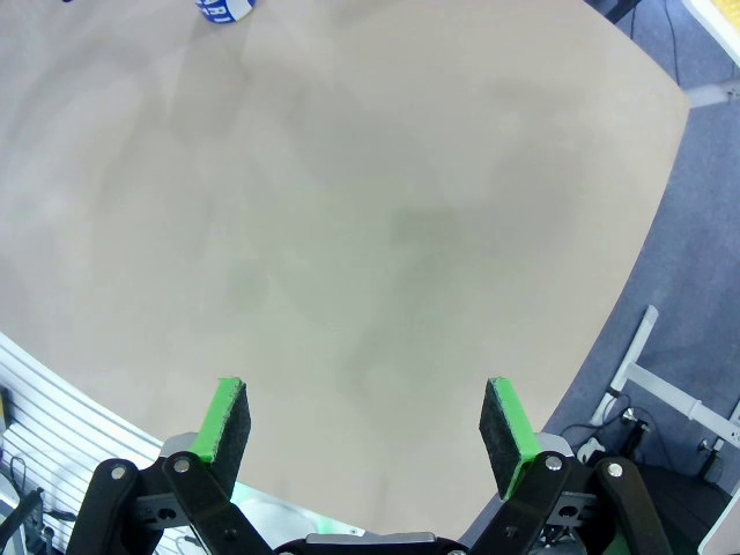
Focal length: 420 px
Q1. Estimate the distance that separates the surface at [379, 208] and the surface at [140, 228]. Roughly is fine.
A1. 21cm

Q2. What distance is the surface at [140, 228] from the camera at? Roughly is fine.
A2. 33cm

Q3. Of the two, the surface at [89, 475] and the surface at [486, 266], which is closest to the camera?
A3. the surface at [486, 266]

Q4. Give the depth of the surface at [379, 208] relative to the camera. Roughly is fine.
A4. 34cm

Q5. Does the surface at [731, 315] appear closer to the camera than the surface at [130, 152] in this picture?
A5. no

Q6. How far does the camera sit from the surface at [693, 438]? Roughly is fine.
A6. 145cm

